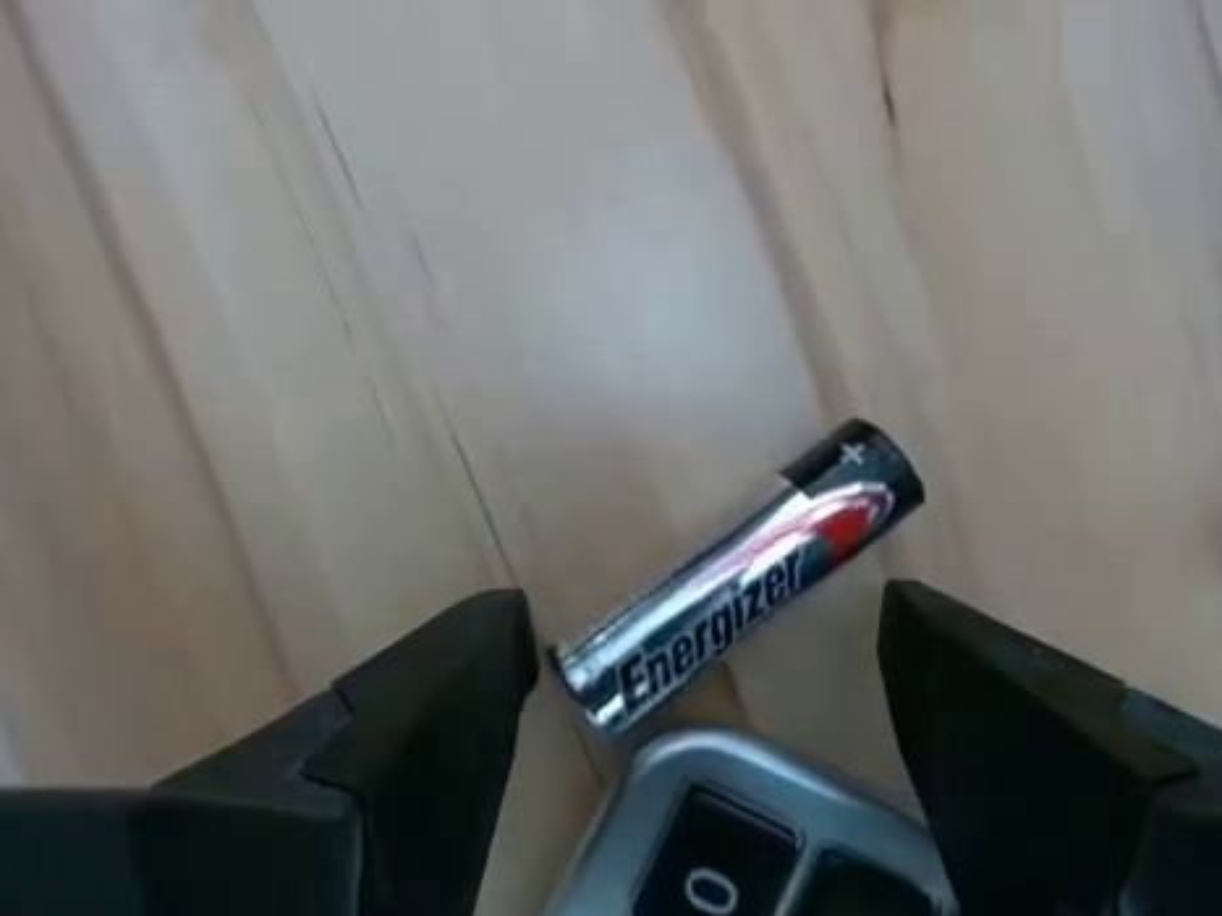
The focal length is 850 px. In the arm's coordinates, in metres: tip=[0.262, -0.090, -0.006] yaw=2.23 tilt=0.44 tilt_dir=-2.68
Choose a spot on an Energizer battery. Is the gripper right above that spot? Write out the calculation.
Energizer battery: at (744, 600)
Going straight down, the gripper lands at: (703, 618)
Error right in the image ≈ 0.003 m
Error up in the image ≈ 0.003 m
Image right, in the arm's axes = (cos(yaw), sin(yaw)) = (cos(2.23), sin(2.23)) = (-0.612, 0.790)
Image up, in the arm's axes = (-sin(yaw), cos(yaw)) = (-0.790, -0.612)
Move = error right × image right + error up × image up = 0.003 × (-0.612, 0.790) + 0.003 × (-0.790, -0.612) = (-0.004, 0.001) m
Goal = tip + move = (0.262, -0.090) + (-0.004, 0.001) = (0.258, -0.089) m
Length of the move = √((-0.004)² + 0.001²) = 0.004 m
Lined up (within 0.02 m)? 0.004 < 0.02, so yes
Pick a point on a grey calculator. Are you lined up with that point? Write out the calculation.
Grey calculator: at (726, 851)
Going straight down, the gripper lands at: (703, 618)
Error right in the image ≈ 0.000 m
Error up in the image ≈ -0.026 m
Image right, in the arm's axes = (cos(yaw), sin(yaw)) = (cos(2.23), sin(2.23)) = (-0.612, 0.790)
Image up, in the arm's axes = (-sin(yaw), cos(yaw)) = (-0.790, -0.612)
Move = error right × image right + error up × image up = 0.000 × (-0.612, 0.790) + (-0.026) × (-0.790, -0.612) = (0.021, 0.016) m
Goal = tip + move = (0.262, -0.090) + (0.021, 0.016) = (0.283, -0.074) m
Length of the move = √(0.021² + 0.016²) = 0.026 m
Lined up (within 0.02 m)? 0.026 ≥ 0.02, so no
